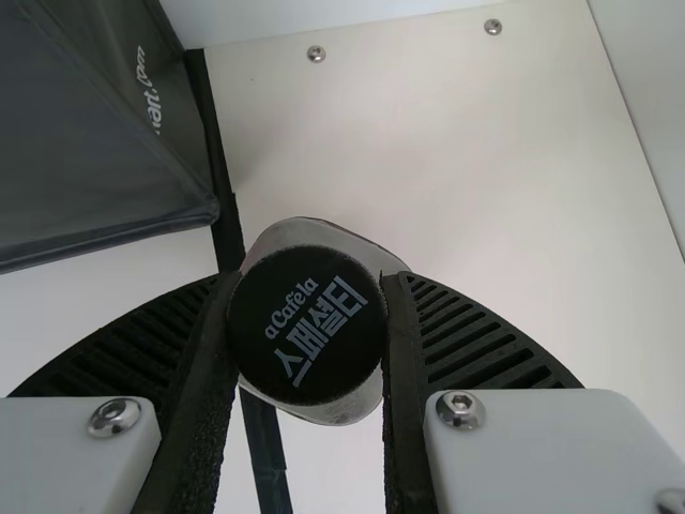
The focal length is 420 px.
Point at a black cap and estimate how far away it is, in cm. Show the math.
Pixel: (307, 307)
Endpoints: (307, 246), (307, 404)
Size in the image = 404 - 246 = 158 px
True size ≈ 3.6 cm
Depth = focal length · true size / size in the image = 420 · 3.6 / 158 = 9.6 cm
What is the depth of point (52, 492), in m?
0.05
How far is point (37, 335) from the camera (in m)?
0.26
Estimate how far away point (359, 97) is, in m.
0.30
